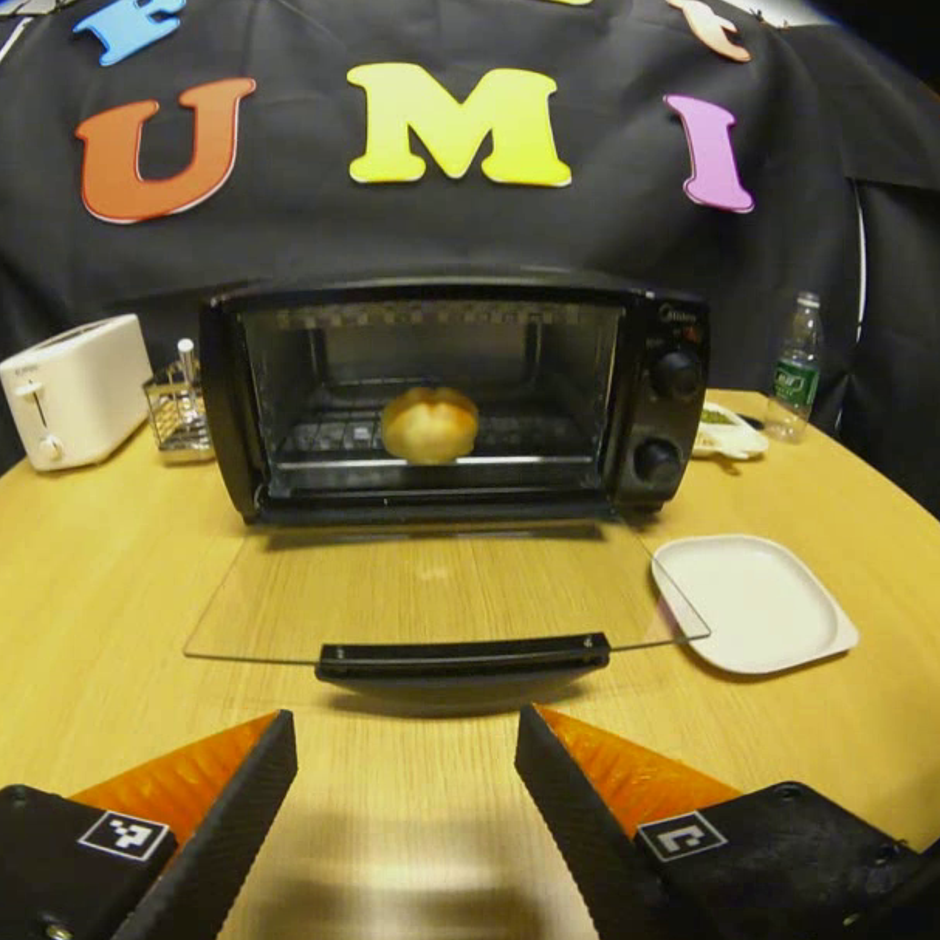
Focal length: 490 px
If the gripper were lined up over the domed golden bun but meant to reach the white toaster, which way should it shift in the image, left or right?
left

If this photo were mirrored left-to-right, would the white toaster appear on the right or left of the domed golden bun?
right

